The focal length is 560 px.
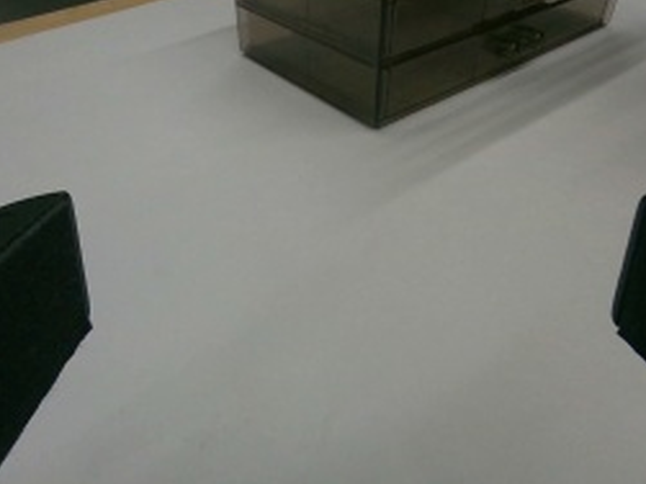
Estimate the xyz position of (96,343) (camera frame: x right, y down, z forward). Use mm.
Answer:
(-80, 36, 196)

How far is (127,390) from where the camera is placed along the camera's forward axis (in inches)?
7.16

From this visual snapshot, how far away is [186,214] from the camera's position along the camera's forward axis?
0.824 ft

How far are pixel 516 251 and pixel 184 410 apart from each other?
0.477ft

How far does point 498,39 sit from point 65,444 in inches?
12.09

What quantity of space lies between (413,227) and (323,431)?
0.345 feet

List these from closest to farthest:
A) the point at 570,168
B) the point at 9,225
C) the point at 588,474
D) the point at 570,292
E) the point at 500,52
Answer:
the point at 9,225
the point at 588,474
the point at 570,292
the point at 570,168
the point at 500,52

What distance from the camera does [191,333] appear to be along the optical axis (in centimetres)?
20.0

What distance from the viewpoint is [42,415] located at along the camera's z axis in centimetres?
17.4

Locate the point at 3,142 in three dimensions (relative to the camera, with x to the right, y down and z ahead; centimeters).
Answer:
(-17.4, -5.4, 29.9)

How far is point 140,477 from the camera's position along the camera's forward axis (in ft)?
0.52

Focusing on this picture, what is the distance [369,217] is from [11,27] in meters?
0.36

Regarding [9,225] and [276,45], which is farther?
[276,45]

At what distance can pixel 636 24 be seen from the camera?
427 millimetres

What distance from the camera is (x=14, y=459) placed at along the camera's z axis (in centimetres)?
16.3

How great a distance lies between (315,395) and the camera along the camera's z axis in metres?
0.18

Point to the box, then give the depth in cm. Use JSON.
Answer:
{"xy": [433, 9], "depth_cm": 28.6}

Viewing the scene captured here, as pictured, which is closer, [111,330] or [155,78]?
[111,330]
